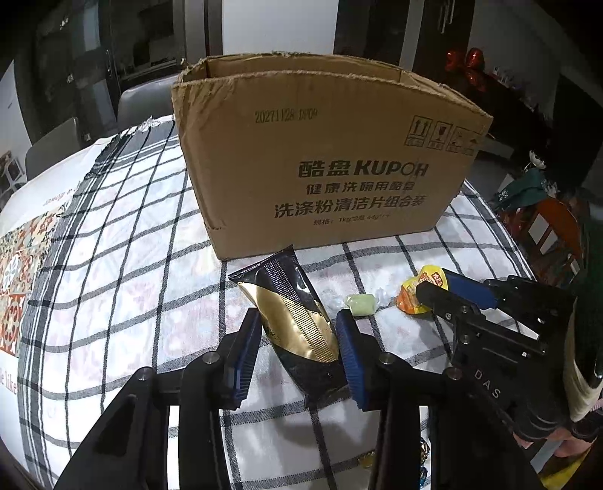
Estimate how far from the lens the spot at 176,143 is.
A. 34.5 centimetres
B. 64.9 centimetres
A
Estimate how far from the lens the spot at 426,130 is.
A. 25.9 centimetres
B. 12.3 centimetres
B
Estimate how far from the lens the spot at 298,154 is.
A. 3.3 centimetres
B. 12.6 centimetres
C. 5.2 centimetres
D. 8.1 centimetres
B
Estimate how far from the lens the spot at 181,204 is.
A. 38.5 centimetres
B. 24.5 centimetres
B
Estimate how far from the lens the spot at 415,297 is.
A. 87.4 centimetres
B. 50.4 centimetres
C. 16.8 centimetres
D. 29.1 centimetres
C
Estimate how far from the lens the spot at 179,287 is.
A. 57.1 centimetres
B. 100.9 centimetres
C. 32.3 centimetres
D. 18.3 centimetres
D
